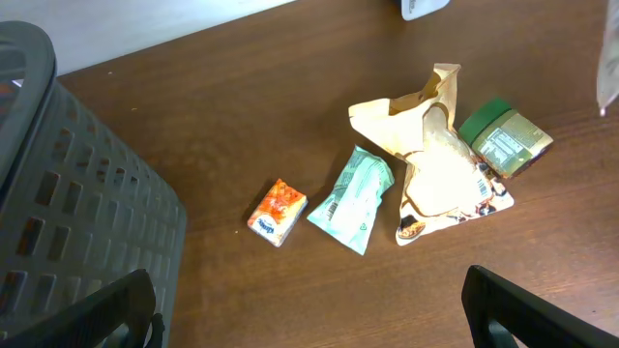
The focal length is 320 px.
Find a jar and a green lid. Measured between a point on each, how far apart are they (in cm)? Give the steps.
Jar: pixel (501, 135), depth ≈ 36.0 cm
Green lid: pixel (497, 106), depth ≈ 37.3 cm
Difference in the image plane ≈ 3.7 cm
Depth difference = 37.3 − 36.0 = 1.3 cm
Distance = √(difference in the image plane² + depth difference²) = √(3.7² + 1.3²) = 3.9 cm
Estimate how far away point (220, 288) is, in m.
0.412
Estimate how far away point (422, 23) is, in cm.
53.0
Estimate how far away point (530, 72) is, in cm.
45.6
